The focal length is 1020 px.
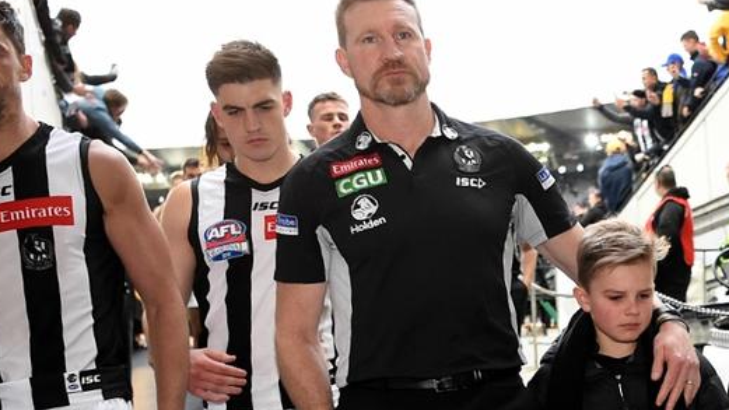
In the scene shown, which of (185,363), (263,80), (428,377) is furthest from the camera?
(263,80)

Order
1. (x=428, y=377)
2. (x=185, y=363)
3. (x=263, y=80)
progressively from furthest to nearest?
(x=263, y=80) > (x=185, y=363) > (x=428, y=377)

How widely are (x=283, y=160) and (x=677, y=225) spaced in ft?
20.0

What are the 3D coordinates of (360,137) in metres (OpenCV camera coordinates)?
(-0.01, -0.17, 2.55)

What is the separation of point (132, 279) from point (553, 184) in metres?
1.15

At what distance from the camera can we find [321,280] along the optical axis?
2.53 meters

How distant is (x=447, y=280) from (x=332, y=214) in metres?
0.33

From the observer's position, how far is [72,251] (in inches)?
104

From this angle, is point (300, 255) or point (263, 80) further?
point (263, 80)

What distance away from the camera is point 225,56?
11.4ft

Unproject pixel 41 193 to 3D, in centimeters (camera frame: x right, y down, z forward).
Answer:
(-85, -3, 267)

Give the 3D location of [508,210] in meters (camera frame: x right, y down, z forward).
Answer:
(0.35, 0.01, 2.45)

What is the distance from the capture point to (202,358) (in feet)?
10.8

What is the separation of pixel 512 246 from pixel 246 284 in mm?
1115

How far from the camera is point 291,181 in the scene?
2547mm

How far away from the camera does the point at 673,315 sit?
113 inches

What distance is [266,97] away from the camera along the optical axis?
3.42 meters

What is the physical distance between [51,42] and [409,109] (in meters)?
8.65

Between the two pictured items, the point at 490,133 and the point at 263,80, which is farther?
the point at 263,80

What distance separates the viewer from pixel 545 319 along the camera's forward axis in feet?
60.9

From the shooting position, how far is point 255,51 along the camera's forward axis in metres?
3.49

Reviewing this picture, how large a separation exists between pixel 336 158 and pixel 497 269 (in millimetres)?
483

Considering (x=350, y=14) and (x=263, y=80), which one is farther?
(x=263, y=80)
